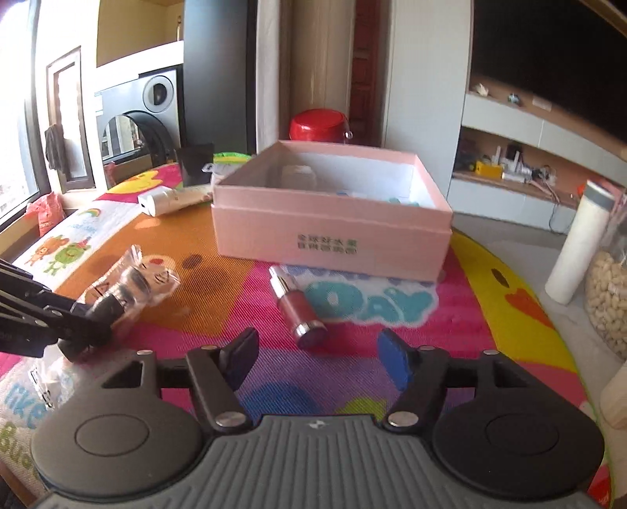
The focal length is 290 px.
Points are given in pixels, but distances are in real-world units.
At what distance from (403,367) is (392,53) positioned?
5.577ft

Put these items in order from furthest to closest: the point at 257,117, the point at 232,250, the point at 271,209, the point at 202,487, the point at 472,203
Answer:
1. the point at 472,203
2. the point at 257,117
3. the point at 232,250
4. the point at 271,209
5. the point at 202,487

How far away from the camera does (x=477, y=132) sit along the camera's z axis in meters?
1.64

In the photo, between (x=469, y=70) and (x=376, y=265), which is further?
(x=469, y=70)

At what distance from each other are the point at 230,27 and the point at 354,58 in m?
0.89

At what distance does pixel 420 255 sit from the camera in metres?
0.23

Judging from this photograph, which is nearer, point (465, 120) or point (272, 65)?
point (272, 65)

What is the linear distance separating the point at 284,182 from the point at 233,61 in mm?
1025

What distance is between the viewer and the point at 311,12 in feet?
3.36

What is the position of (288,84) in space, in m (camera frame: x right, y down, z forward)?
(-0.136, -0.858, 1.201)

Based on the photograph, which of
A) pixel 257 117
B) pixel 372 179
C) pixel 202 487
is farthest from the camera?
pixel 257 117

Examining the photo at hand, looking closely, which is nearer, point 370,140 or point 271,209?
point 271,209

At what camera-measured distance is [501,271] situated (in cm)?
27.9

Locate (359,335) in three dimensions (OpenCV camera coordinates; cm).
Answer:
(2.9, 4.9, 19.4)

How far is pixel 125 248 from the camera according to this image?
0.27 metres

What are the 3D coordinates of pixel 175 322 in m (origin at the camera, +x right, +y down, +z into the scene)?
(-0.102, 0.042, 0.191)

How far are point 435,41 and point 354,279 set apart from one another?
1.64 meters

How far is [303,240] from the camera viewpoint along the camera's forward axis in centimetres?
23.8

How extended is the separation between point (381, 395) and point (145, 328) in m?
0.17

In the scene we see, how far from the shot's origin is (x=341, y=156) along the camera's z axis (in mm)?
380

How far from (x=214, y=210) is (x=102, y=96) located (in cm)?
159.0

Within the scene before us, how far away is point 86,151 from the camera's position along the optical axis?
52.11 inches

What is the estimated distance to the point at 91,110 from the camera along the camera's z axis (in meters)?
1.13
